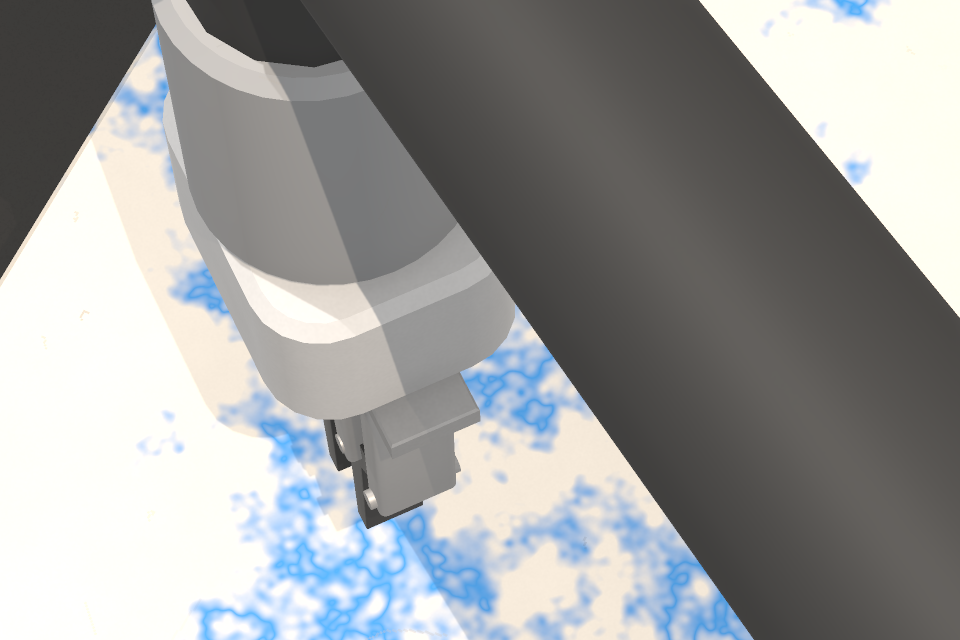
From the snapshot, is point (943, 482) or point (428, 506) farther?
point (428, 506)

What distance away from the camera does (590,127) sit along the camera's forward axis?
1.703ft

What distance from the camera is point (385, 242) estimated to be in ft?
2.37

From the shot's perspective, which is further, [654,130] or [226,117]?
[226,117]

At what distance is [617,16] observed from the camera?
1.742 feet

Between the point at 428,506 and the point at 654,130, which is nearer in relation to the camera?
the point at 654,130

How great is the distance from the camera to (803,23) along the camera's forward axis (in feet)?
3.42

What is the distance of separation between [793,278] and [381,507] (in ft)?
1.09

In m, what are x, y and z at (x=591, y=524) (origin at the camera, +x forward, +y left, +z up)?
(0.975, -0.029, -0.052)

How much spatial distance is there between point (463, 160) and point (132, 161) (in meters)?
0.50

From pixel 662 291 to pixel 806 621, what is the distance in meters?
0.05

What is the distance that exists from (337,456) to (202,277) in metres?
0.15

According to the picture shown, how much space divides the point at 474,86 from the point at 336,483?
457mm

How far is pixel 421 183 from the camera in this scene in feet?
2.33

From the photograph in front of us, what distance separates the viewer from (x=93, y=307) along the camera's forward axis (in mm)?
1008

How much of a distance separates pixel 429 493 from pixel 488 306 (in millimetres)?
86

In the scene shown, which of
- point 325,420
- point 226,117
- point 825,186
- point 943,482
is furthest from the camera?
point 325,420

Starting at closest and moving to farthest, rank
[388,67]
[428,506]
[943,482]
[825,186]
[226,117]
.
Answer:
[943,482] < [825,186] < [388,67] < [226,117] < [428,506]

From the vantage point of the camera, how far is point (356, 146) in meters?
0.69

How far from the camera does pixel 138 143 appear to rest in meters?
1.03

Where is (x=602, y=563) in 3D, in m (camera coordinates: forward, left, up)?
(0.970, -0.031, -0.062)

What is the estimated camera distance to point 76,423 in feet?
3.26

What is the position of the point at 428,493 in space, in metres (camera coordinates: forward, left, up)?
(0.823, 0.011, -0.038)
